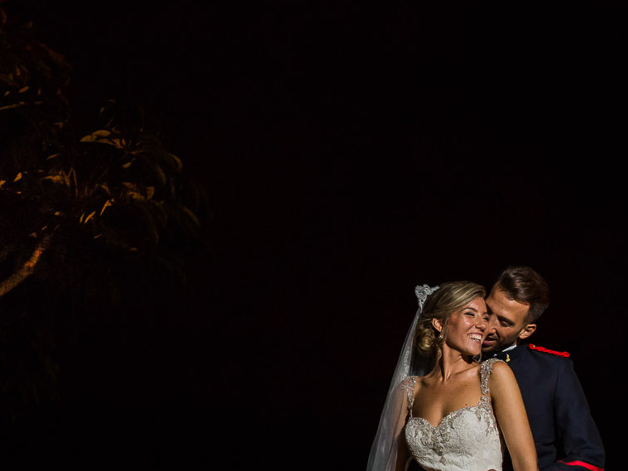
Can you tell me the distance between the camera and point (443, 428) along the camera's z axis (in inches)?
202

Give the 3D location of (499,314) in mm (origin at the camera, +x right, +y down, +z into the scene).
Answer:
(696, 298, 5200)

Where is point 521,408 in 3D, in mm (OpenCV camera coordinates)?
(752, 630, 5043)

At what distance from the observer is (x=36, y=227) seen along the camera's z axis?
7.64m

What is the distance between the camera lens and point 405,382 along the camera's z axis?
5.51 metres

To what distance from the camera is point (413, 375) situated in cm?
554

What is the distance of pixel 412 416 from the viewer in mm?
5382

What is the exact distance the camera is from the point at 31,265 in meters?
7.54

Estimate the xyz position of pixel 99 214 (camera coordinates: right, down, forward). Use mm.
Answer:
(-1213, -116, 7461)

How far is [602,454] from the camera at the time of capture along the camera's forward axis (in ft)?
16.6

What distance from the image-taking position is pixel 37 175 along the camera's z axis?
24.6ft

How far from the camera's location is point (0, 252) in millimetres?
7572
